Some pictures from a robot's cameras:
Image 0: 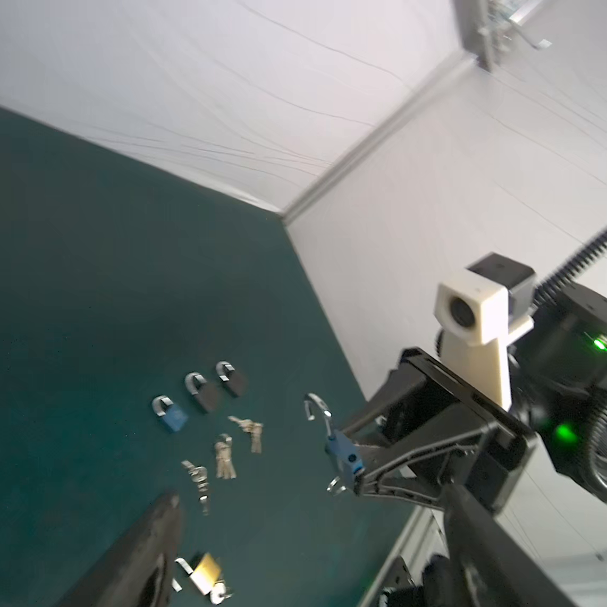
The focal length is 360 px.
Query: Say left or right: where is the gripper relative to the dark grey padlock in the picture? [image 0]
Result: right
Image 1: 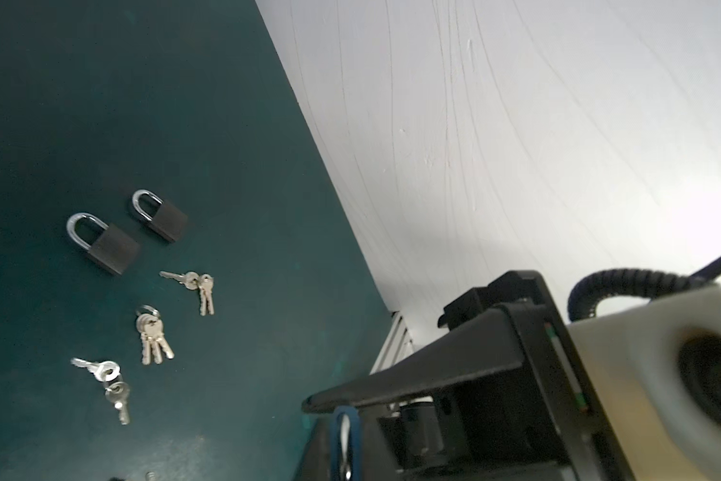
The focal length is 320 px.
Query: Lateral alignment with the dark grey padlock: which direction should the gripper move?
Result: left
